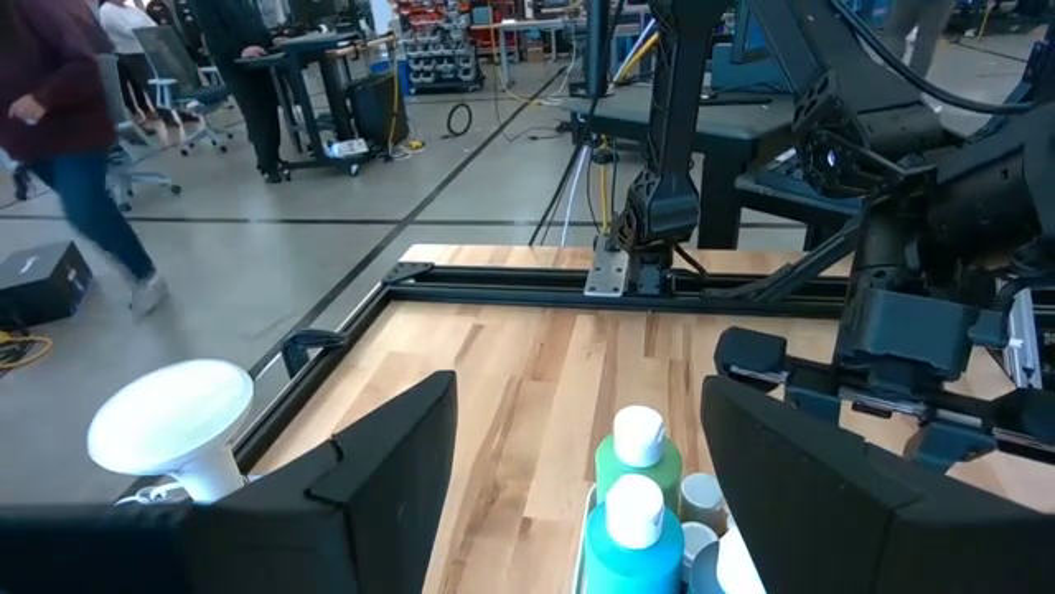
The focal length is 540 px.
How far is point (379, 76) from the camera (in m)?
4.340
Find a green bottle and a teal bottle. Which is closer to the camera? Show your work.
Green bottle: at (635, 451), depth ≈ 28.9 cm
Teal bottle: at (635, 538), depth ≈ 24.8 cm
Comparison: 24.8 < 28.9
Closer: teal bottle
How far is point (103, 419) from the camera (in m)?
0.326
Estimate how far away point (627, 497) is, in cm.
25.1
